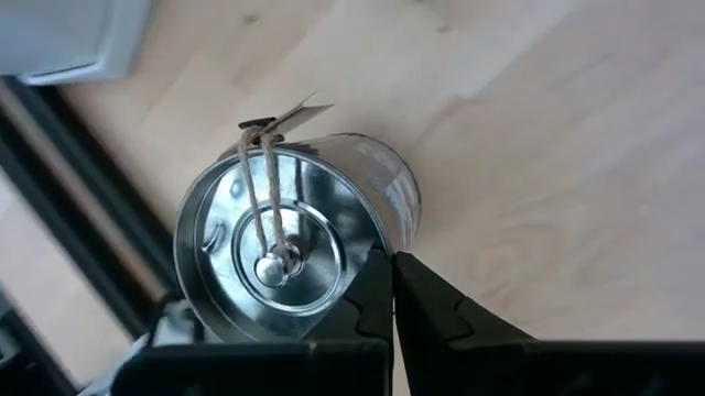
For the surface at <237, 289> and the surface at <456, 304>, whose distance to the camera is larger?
The surface at <237, 289>, by depth.
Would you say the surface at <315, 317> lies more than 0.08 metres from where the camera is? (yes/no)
Yes.
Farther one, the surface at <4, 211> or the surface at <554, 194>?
That's the surface at <4, 211>.
